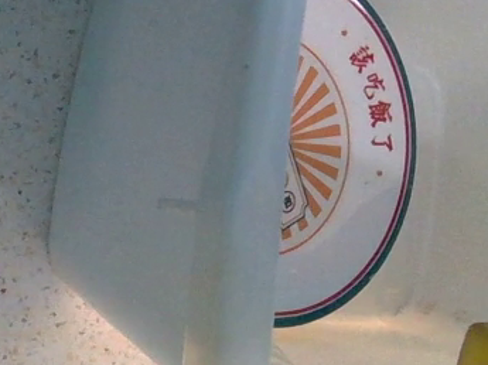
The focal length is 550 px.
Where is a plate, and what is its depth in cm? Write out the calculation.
Location: (354, 150)
Opposite edges: (336, 308), (366, 3)
Apparent size = sqrt((366 - 336)**2 + (308 - 3)**2) = 306 px
Actual size ~ 16.3 cm
Distance from the camera = focal length * actual size / apparent size = 550 * 16.3 / 306 = 29.3 cm
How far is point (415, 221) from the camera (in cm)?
39.6
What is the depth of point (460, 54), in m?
0.373
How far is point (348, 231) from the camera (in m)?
0.303
